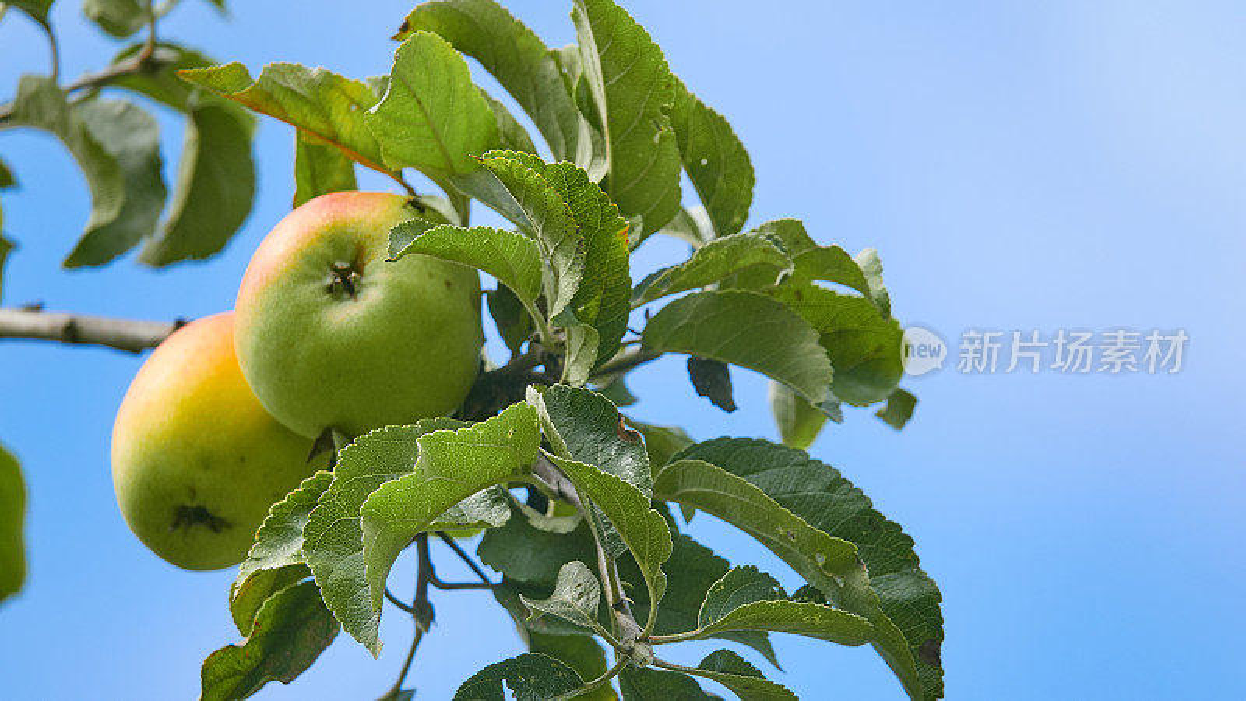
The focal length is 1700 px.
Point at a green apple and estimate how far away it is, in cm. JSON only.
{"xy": [200, 452], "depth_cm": 51.2}
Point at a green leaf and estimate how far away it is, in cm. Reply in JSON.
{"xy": [346, 528], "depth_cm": 40.4}
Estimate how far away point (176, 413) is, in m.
0.51
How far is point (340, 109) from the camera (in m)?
0.48
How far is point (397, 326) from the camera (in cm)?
45.7
